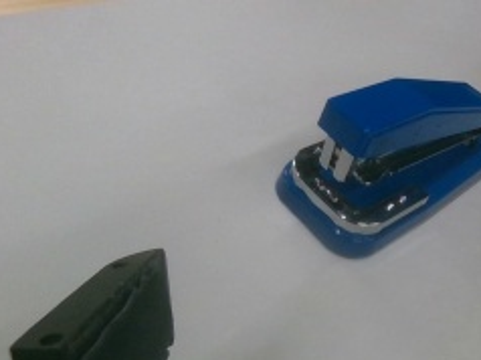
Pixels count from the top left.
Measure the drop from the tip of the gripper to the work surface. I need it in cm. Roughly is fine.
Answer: 6 cm
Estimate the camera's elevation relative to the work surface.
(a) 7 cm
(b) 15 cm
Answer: b
